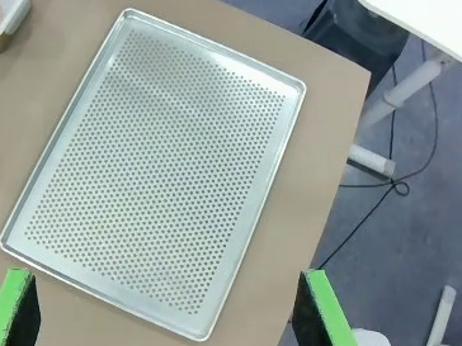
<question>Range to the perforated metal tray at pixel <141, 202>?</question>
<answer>62.0 cm</answer>
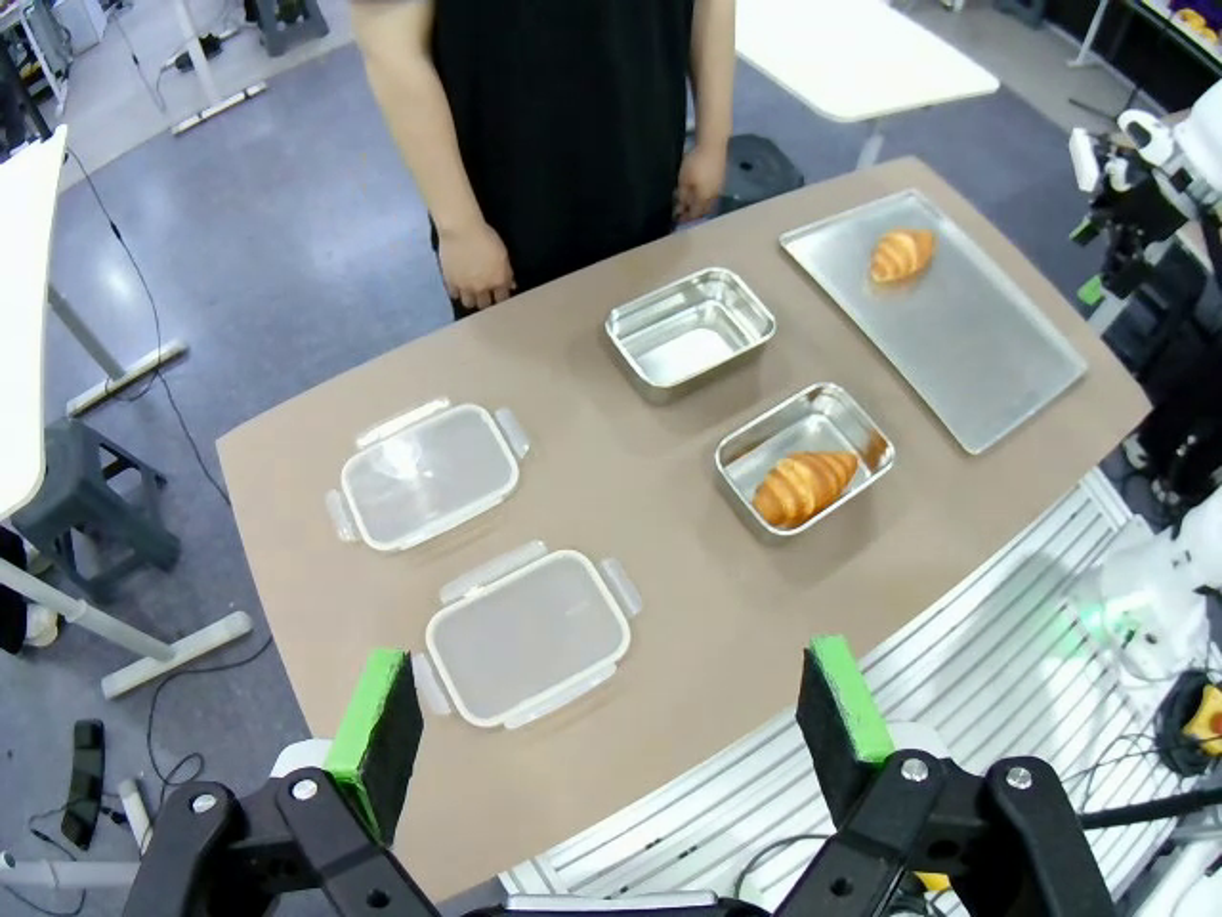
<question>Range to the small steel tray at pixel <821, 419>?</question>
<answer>78.9 cm</answer>
